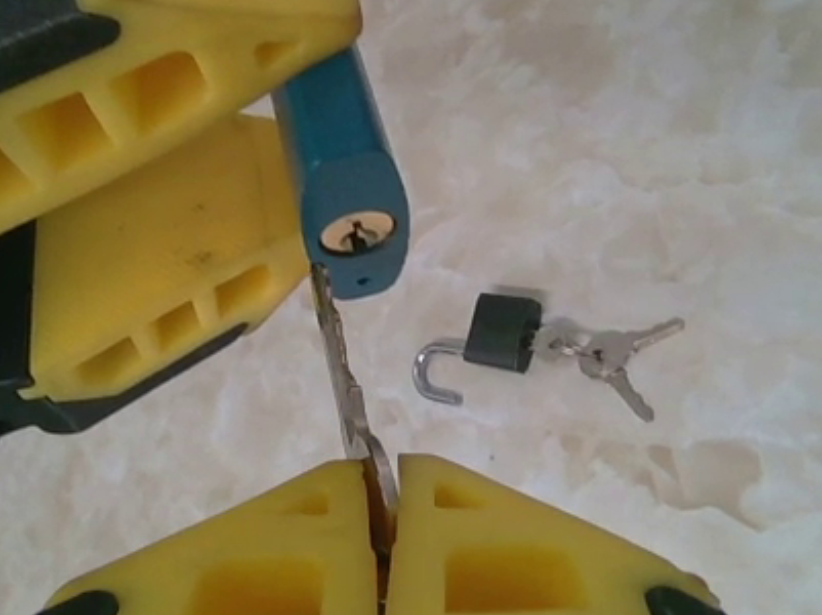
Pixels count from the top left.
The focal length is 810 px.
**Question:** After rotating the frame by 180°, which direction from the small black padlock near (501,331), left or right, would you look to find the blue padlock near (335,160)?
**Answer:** Right.

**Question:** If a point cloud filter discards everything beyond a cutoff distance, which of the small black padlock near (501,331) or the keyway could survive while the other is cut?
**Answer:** The keyway.

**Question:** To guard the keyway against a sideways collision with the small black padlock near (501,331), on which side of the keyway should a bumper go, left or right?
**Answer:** Right.

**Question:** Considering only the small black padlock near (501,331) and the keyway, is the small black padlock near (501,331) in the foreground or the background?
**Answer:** The background.

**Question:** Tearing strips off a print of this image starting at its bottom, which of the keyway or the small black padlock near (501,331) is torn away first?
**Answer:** The small black padlock.

